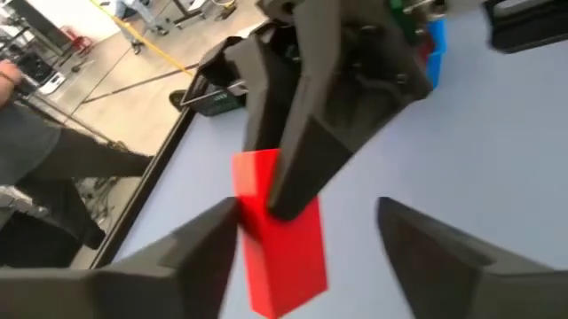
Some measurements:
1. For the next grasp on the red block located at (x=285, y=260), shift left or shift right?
left
